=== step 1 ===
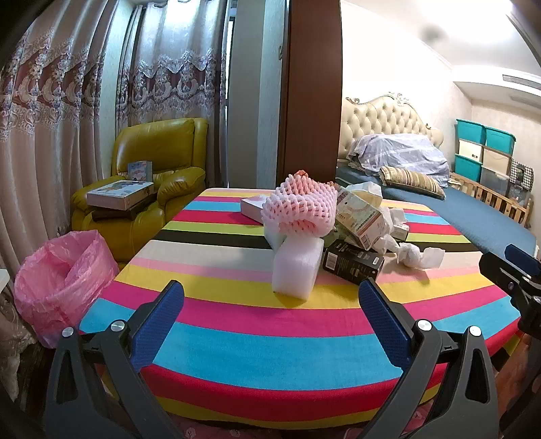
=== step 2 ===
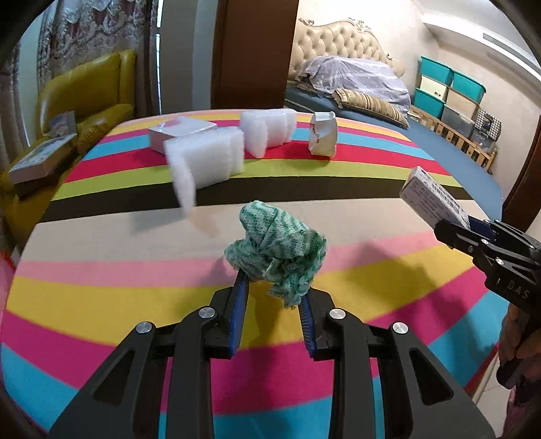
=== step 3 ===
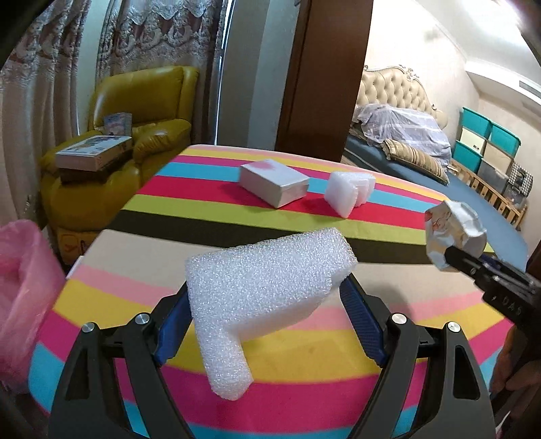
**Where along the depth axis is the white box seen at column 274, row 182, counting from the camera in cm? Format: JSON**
{"estimate_cm": 28}

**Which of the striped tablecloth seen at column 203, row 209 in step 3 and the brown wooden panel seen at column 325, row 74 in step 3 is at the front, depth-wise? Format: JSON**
{"estimate": "striped tablecloth"}

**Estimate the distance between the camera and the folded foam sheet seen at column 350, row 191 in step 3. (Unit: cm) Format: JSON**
{"estimate_cm": 28}

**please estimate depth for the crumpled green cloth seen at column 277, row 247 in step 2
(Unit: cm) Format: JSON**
{"estimate_cm": 10}

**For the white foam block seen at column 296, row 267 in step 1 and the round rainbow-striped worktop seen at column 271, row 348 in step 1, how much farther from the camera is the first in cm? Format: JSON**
{"estimate_cm": 5}

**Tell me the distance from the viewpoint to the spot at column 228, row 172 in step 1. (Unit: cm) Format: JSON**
{"estimate_cm": 168}

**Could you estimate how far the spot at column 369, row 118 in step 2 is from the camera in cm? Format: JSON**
{"estimate_cm": 113}

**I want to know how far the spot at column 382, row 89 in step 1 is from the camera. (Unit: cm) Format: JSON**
{"estimate_cm": 186}

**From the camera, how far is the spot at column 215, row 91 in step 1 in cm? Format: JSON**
{"estimate_cm": 150}

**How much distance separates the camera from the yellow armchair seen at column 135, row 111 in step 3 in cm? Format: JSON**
{"estimate_cm": 102}

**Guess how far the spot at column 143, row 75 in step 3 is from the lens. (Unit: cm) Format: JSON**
{"estimate_cm": 94}

